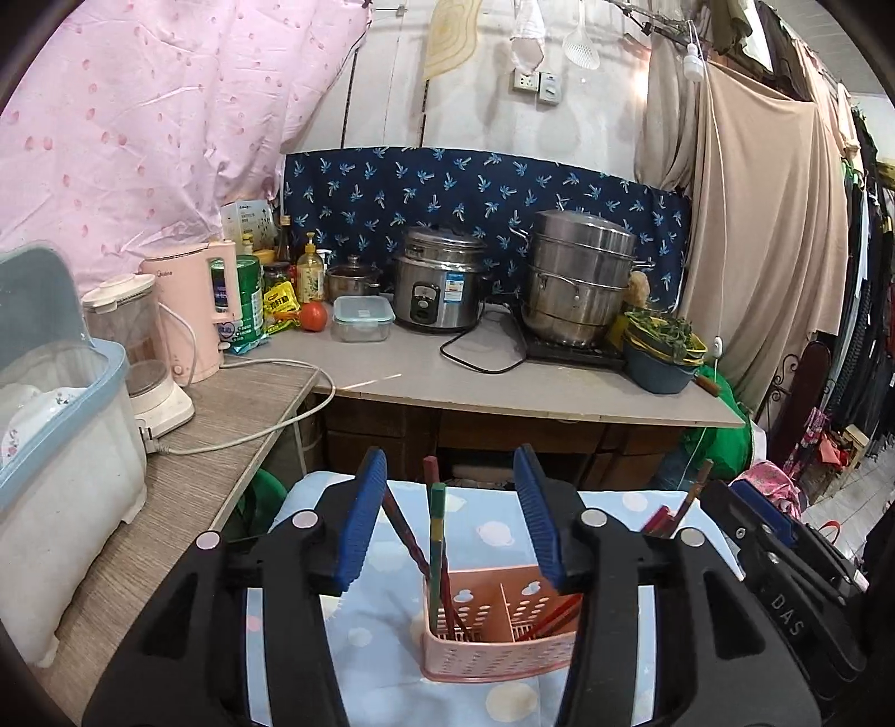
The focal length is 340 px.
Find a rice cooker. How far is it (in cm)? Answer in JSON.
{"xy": [439, 268], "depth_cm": 83.5}
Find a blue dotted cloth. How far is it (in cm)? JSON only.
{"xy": [374, 624], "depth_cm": 28.0}
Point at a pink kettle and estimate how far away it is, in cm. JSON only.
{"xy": [182, 268], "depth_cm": 43.6}
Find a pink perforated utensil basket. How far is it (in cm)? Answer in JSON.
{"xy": [498, 604], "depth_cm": 23.0}
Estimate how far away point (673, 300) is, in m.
1.00
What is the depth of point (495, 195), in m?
1.00
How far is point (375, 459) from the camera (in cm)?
11.4
